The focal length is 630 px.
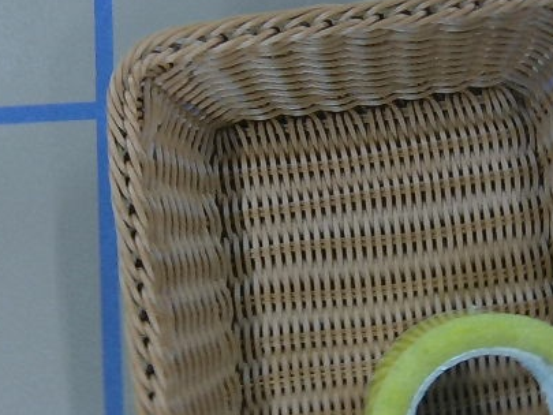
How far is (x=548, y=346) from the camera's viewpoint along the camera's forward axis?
0.889 ft

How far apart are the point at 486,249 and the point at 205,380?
15.7cm

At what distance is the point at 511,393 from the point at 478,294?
0.174 feet

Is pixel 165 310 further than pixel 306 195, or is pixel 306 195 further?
pixel 306 195

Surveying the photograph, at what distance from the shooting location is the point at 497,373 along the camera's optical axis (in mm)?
318

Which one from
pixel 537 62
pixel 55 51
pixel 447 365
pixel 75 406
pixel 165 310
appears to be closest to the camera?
pixel 447 365

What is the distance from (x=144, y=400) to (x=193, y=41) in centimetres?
16.0

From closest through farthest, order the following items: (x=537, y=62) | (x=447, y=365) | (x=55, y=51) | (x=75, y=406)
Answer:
(x=447, y=365) → (x=537, y=62) → (x=75, y=406) → (x=55, y=51)

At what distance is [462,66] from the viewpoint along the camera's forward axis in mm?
320

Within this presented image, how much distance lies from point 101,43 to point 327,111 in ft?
0.44

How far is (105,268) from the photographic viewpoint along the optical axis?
1.149ft

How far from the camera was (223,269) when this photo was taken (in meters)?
0.33

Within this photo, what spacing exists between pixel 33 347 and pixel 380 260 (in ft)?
0.62

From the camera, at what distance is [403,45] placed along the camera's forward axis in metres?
0.30

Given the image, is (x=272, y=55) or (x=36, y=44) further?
(x=36, y=44)

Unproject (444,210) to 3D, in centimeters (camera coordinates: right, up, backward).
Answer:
(8.8, -0.2, -32.8)

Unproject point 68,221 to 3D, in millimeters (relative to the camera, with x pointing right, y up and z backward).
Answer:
(-112, -8, -355)

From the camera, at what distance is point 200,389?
302mm

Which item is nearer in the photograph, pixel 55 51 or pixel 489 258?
pixel 489 258

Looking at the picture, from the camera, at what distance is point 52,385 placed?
0.35 metres

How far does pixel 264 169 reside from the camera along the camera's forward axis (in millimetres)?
336

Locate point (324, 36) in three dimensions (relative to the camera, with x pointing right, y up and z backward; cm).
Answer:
(2.2, 7.8, -28.8)

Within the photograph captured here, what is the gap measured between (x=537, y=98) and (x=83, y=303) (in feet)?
0.87
